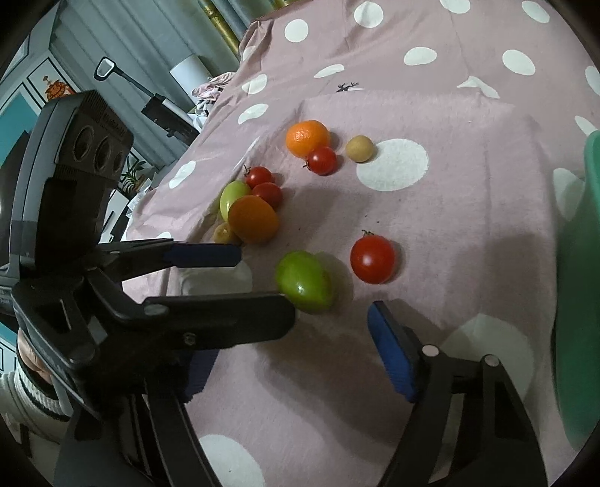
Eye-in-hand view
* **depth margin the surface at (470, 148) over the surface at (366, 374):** 4.1 cm
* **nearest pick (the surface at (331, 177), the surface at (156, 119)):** the surface at (331, 177)
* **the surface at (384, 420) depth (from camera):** 8.0 cm
